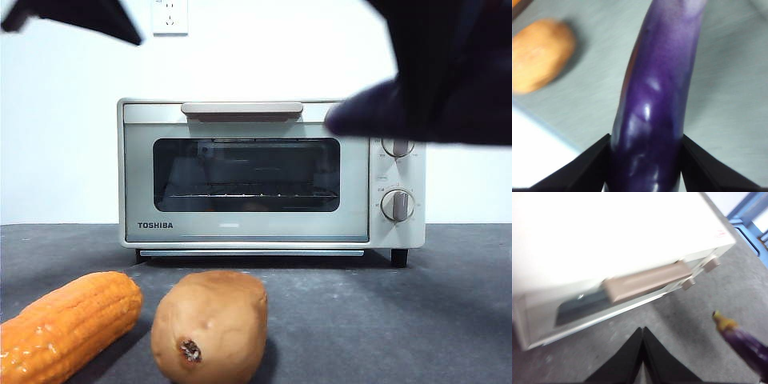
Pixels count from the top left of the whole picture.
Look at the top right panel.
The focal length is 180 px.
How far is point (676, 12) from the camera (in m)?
0.093
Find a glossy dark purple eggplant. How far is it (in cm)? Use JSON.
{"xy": [652, 104], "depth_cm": 8.2}
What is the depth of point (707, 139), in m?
0.283
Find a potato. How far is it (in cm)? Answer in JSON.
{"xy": [540, 54], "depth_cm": 19.8}
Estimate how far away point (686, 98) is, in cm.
9.8
